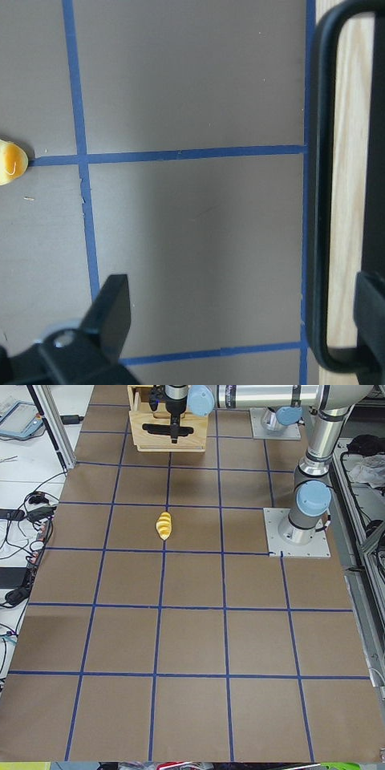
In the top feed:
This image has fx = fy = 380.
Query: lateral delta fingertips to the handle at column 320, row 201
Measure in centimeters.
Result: right: 3.2 centimeters
